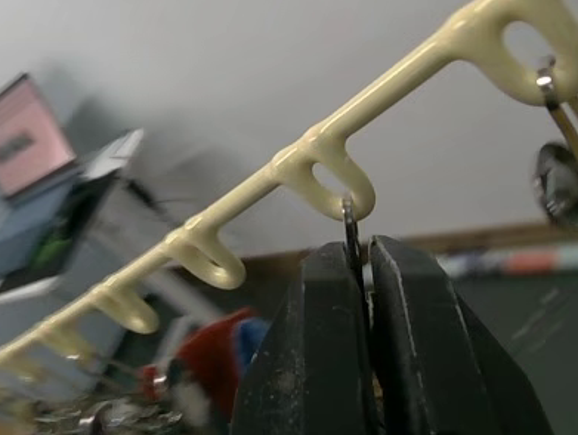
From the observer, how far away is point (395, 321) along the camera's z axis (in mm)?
75

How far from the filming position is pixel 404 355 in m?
0.07

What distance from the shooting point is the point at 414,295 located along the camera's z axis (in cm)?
7.7

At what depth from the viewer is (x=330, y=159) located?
0.10 meters

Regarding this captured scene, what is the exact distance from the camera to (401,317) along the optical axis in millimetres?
74

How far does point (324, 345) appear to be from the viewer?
0.226ft
